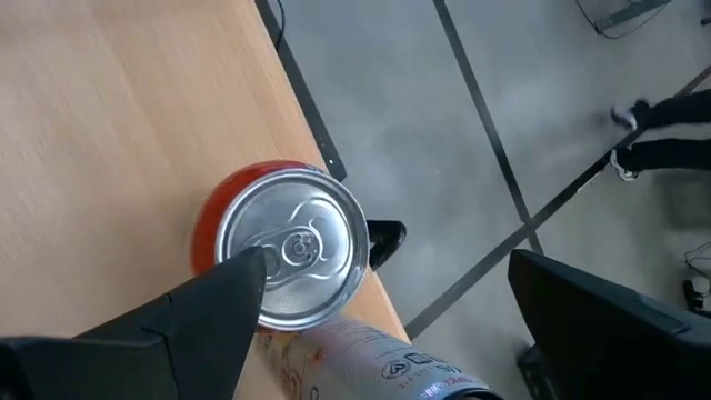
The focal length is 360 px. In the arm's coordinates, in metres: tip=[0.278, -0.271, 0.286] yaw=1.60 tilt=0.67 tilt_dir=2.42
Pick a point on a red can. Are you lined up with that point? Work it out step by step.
Red can: at (287, 247)
Going straight down, the gripper lands at: (359, 257)
Gap right in the picture ≈ -0.027 m
Gap up in the picture ≈ 0.004 m
Picture right, in the arm's axes = (cos(yaw), sin(yaw)) = (cos(1.60), sin(1.60)) = (-0.029, 1.000)
Picture up, in the arm's axes = (-sin(yaw), cos(yaw)) = (-1.000, -0.029)
Move = gap right · picture right + gap up · picture up = -0.027 · (-0.029, 1.000) + 0.004 · (-1.000, -0.029) = (-0.003, -0.027) m
Target = tip + move = (0.278, -0.271) + (-0.003, -0.027) = (0.275, -0.298) m
Distance to move = √((-0.003)² + (-0.027)²) = 0.027 m
Lined up (within 0.02 m)? 0.027 ≥ 0.02, so no
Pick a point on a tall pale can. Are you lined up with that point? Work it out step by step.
Tall pale can: at (367, 361)
Going straight down, the gripper lands at: (359, 257)
Gap right in the picture ≈ 0.008 m
Gap up in the picture ≈ -0.040 m
Picture right, in the arm's axes = (cos(yaw), sin(yaw)) = (cos(1.60), sin(1.60)) = (-0.029, 1.000)
Picture up, in the arm's axes = (-sin(yaw), cos(yaw)) = (-1.000, -0.029)
Move = gap right · picture right + gap up · picture up = 0.008 · (-0.029, 1.000) + (-0.040) · (-1.000, -0.029) = (0.040, 0.009) m
Target = tip + move = (0.278, -0.271) + (0.040, 0.009) = (0.318, -0.262) m
Distance to move = √(0.040² + 0.009²) = 0.041 m
Lined up (within 0.02 m)? 0.041 ≥ 0.02, so no
